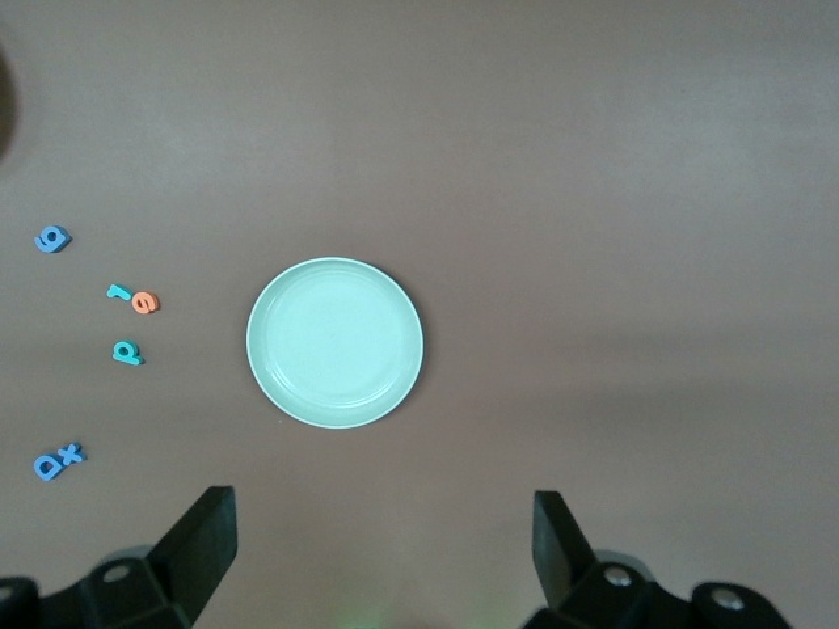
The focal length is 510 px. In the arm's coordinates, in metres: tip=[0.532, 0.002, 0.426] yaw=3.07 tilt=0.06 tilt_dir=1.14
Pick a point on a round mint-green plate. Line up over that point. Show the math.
Round mint-green plate: pixel (333, 326)
Going straight down, the gripper lands at: (417, 305)
Error right in the picture: about -0.097 m
Error up in the picture: about -0.023 m
Picture right, in the arm's axes = (cos(yaw), sin(yaw)) = (cos(3.07), sin(3.07)) = (-0.997, 0.072)
Picture up, in the arm's axes = (-sin(yaw), cos(yaw)) = (-0.072, -0.997)
Move = error right * picture right + error up * picture up = -0.097 * (-0.997, 0.072) + (-0.023) * (-0.072, -0.997) = (0.098, 0.016) m
Target = tip + move = (0.532, 0.002) + (0.098, 0.016) = (0.630, 0.018) m
Distance to move = sqrt(0.098^2 + 0.016^2) = 0.099 m
Lined up already (within 0.02 m)? 0.099 >= 0.02, so no
